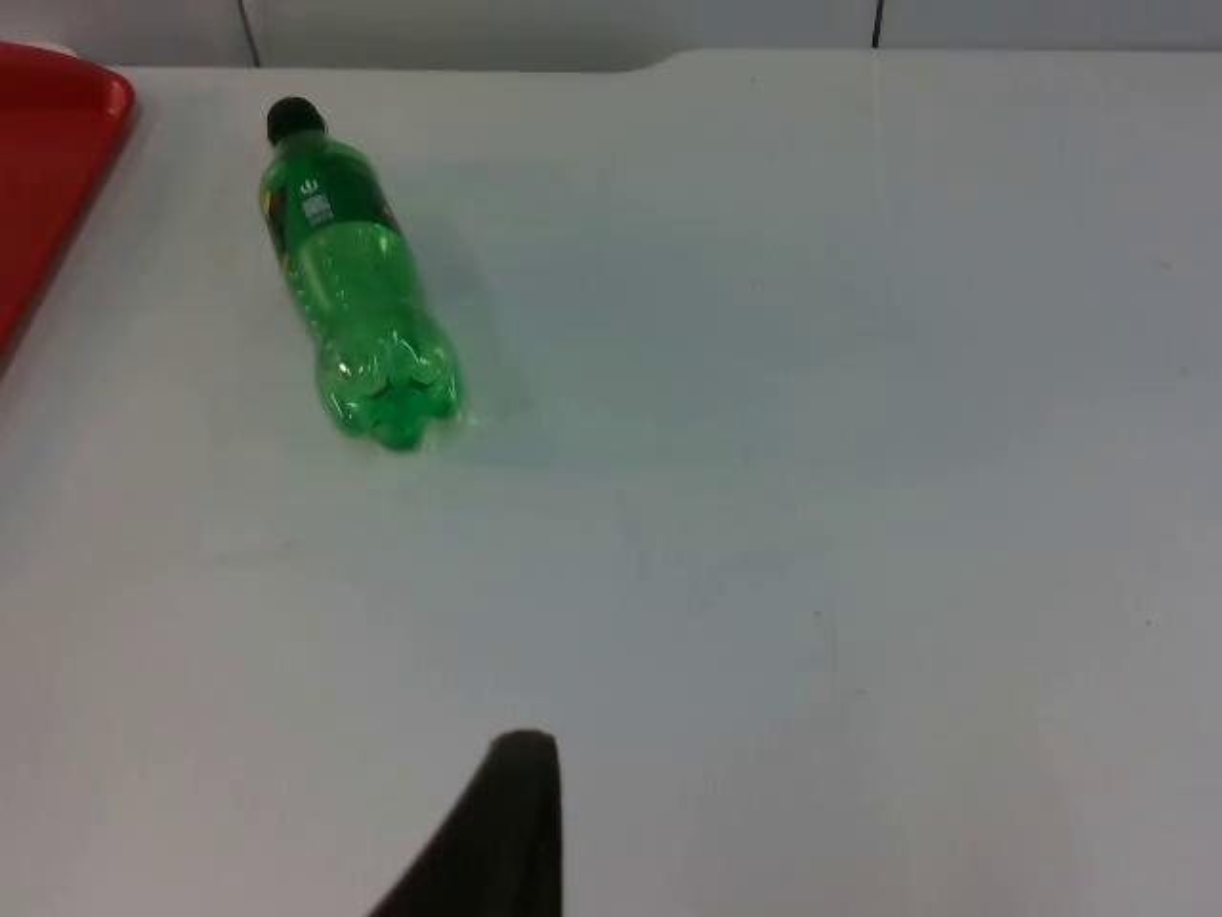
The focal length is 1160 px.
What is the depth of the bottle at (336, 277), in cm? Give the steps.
Actual span ≈ 5.8 cm
Edges: (292, 297), (407, 247)
Span in pixels = √((407 − 292)² + (297 − 247)²) = 125 px
Distance from the camera = focal length × actual span / span in pixels = 1160 × 5.8 / 125 = 53.8 cm
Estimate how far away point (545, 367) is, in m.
0.560
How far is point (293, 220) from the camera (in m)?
0.553
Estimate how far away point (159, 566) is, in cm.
49.3
